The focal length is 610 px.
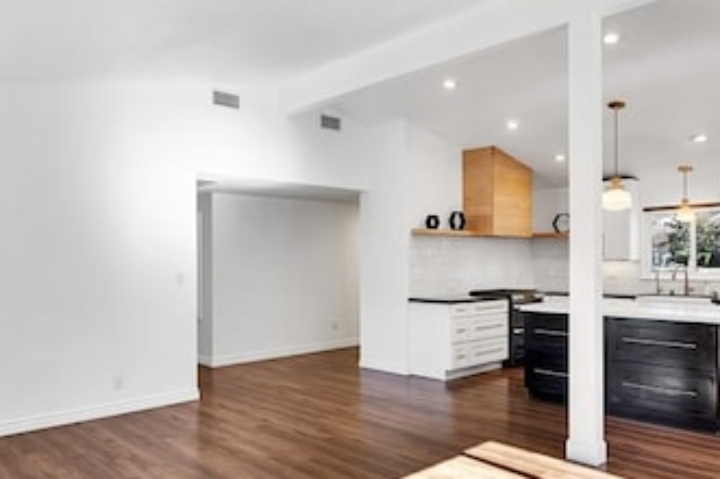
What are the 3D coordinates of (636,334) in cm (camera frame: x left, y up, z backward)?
(-224, -77, -488)

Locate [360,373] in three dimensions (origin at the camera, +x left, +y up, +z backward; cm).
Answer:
(-1, -156, -708)

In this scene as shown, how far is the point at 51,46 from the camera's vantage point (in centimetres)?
402

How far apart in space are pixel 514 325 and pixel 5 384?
5.36 m

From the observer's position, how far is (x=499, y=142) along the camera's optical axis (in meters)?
7.53

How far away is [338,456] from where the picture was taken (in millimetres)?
4086

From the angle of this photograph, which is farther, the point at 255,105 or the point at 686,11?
the point at 255,105

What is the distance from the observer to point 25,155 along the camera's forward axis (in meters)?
4.91

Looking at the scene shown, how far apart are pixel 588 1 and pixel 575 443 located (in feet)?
9.02

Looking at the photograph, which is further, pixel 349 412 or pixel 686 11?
pixel 349 412

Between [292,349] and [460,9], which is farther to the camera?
[292,349]

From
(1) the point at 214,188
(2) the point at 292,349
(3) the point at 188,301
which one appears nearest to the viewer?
(3) the point at 188,301

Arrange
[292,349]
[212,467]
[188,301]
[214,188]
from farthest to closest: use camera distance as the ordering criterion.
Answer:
[292,349]
[214,188]
[188,301]
[212,467]

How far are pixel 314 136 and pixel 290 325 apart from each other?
9.65ft

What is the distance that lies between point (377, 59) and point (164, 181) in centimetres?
219

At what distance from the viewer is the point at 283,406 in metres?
5.52

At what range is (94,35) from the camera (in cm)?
393

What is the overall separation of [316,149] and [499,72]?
2180 mm

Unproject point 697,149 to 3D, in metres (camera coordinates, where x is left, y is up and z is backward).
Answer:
(-3.80, 1.01, -6.83)

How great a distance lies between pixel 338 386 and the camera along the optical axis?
6338 mm

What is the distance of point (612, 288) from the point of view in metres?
8.05

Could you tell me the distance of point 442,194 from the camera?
7.53 m

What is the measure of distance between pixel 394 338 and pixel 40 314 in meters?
3.65
